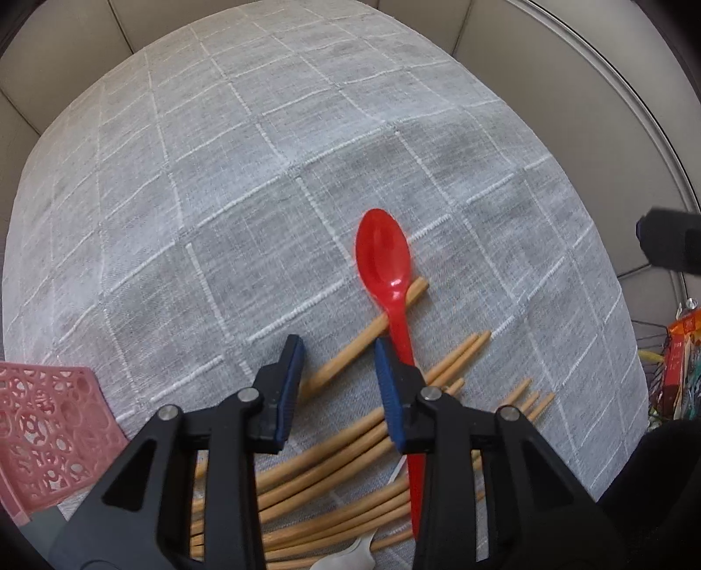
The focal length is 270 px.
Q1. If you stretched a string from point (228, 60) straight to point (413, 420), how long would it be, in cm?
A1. 31.5cm

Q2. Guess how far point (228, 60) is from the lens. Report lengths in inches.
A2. 7.4in

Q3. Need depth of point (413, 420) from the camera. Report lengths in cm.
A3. 6.9cm

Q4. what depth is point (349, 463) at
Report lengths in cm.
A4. 10.7cm

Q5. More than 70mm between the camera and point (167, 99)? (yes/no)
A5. yes

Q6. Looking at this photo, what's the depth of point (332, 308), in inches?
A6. 5.1in

